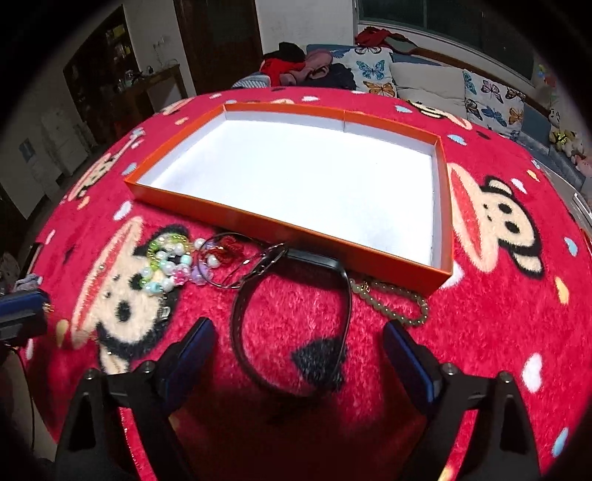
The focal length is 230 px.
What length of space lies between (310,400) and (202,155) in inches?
10.61

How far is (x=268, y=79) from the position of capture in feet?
3.421

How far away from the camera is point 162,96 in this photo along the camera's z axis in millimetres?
1862

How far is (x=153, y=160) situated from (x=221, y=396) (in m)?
0.250

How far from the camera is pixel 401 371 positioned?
0.086 metres

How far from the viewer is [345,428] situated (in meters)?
0.091

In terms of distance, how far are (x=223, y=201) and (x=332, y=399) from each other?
17.2 centimetres

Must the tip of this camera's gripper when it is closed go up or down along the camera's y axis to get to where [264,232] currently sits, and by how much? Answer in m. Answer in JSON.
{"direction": "up", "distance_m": 0.052}

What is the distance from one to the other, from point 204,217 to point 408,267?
150mm

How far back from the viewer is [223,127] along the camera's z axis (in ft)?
0.925

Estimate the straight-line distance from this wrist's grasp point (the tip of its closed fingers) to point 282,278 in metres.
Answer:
0.031

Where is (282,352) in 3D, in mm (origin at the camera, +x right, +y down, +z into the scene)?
(-8, 55, 120)

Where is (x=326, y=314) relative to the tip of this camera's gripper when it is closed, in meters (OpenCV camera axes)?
(0.017, -0.001, 0.004)

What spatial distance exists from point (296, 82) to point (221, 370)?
1.527 meters

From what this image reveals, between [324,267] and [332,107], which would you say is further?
[332,107]

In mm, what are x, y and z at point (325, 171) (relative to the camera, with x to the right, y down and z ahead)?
(27, -80, 203)

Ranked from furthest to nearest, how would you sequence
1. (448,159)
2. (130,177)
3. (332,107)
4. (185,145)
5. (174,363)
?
(332,107) → (185,145) → (448,159) → (130,177) → (174,363)

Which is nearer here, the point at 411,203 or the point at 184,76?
the point at 411,203

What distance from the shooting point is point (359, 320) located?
0.128 meters

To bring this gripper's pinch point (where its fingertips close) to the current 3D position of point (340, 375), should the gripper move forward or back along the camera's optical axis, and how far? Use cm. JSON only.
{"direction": "back", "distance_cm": 1.9}

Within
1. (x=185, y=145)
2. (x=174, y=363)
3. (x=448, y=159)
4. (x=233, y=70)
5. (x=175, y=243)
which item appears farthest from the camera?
(x=233, y=70)

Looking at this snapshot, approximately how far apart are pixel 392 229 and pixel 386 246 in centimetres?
1.8

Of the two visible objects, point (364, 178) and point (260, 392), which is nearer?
point (260, 392)

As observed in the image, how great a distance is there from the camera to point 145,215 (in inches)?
7.63

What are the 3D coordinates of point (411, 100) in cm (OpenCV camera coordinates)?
(78.0, -106.0, 113.4)

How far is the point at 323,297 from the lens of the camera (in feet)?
0.458

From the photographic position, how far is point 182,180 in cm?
21.6
